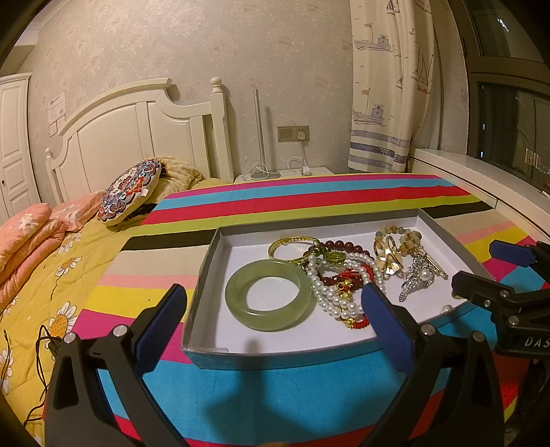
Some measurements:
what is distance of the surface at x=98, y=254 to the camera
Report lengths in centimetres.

56.7

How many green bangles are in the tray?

One green bangle

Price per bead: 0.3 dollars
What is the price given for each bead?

The price given for each bead is 0.3 dollars.

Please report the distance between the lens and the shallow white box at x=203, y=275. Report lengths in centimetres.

18.9

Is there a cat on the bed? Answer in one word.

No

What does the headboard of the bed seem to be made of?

The headboard seems to be made of wood painted white.

